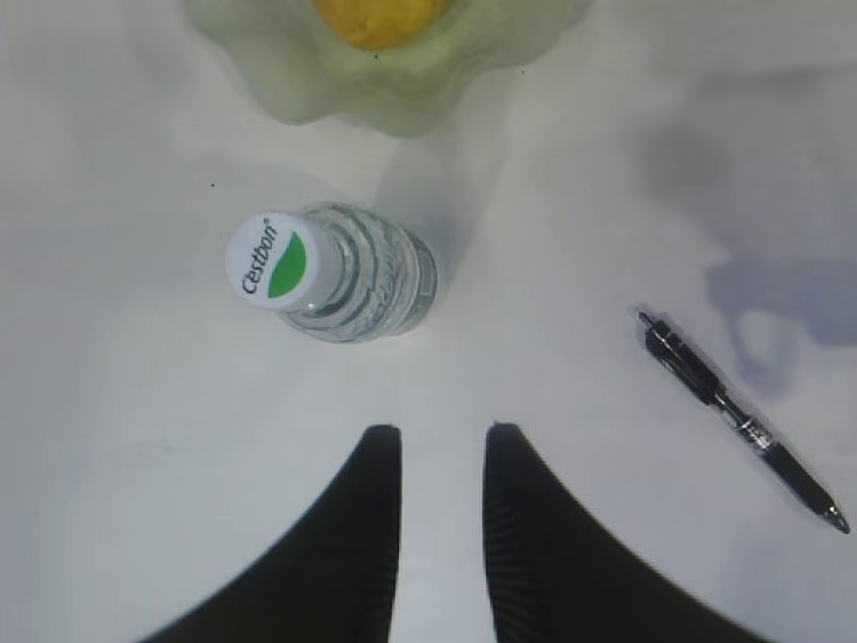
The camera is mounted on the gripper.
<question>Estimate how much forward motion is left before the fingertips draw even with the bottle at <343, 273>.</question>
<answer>Around 11.0 cm.</answer>
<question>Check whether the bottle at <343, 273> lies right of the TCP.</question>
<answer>Nope.</answer>
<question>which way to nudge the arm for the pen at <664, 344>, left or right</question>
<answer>Right.</answer>
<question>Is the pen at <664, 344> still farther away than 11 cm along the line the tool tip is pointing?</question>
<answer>Yep.</answer>
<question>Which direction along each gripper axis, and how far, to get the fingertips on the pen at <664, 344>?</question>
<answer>Right by 11.9 cm, down by 7.2 cm, forward by 21.2 cm.</answer>
